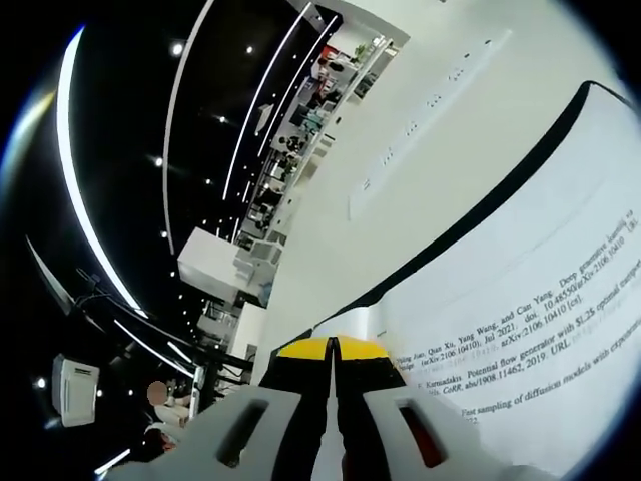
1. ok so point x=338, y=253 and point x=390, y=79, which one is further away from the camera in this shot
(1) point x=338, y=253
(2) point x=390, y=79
2
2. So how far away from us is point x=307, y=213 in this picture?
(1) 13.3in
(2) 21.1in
2
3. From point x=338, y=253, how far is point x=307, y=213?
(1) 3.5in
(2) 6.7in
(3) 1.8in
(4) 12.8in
4
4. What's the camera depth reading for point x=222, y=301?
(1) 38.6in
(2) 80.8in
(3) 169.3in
3
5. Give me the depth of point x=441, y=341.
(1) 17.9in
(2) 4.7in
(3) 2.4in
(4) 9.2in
3
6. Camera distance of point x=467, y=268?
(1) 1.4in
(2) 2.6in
2
